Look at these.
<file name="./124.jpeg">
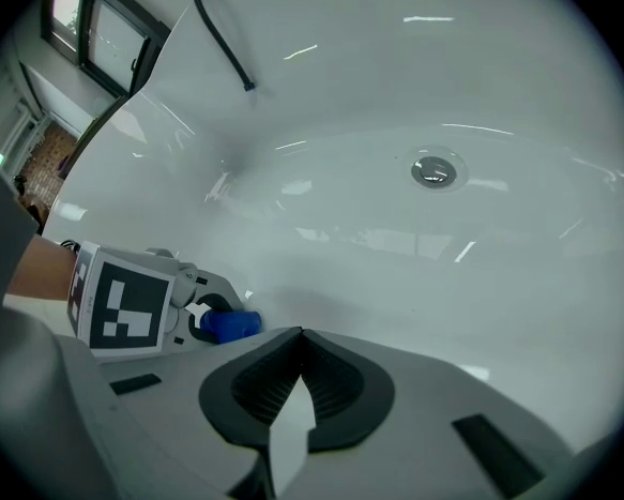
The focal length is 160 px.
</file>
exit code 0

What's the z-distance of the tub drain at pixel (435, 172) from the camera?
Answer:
19.7 centimeters
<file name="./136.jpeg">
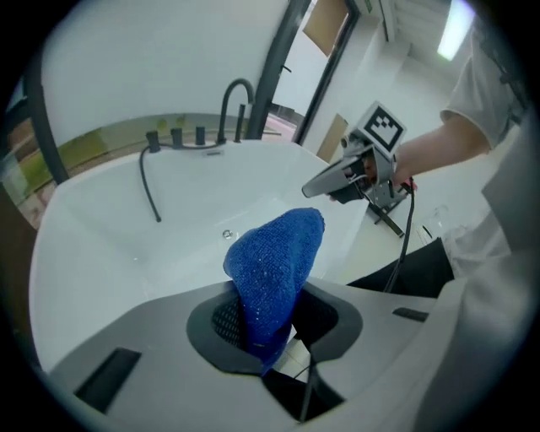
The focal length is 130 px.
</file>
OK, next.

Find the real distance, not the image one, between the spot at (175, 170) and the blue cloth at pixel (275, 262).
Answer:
59.6 centimeters
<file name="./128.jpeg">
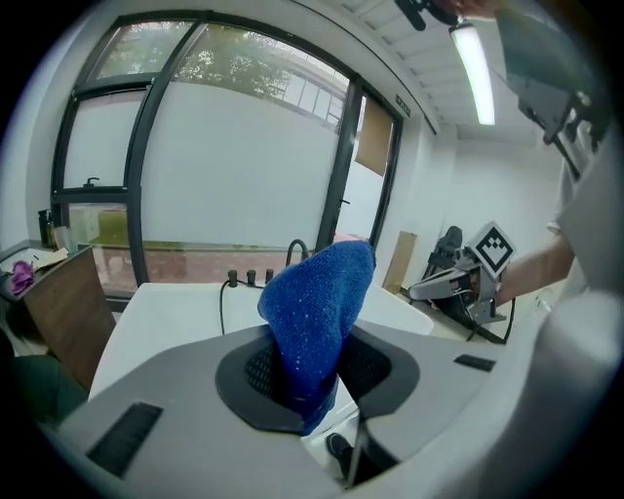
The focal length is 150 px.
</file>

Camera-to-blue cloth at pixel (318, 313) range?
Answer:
7.6 centimeters
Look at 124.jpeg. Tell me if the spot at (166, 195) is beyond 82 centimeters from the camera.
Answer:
no
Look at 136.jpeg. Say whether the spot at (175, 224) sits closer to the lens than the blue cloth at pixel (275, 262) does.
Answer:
no
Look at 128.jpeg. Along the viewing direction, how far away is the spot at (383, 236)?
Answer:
192.5 centimeters
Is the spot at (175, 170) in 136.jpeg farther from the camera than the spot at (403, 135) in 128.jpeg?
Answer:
no
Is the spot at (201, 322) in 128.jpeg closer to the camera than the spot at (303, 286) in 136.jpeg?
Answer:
no
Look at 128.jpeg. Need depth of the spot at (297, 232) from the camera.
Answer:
138.8 centimeters
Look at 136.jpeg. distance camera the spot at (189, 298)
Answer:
6.2 centimeters
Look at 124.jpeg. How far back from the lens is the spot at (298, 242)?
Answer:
25.4 centimeters
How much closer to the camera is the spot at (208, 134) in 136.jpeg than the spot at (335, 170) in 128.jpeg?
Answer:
44.1 centimeters
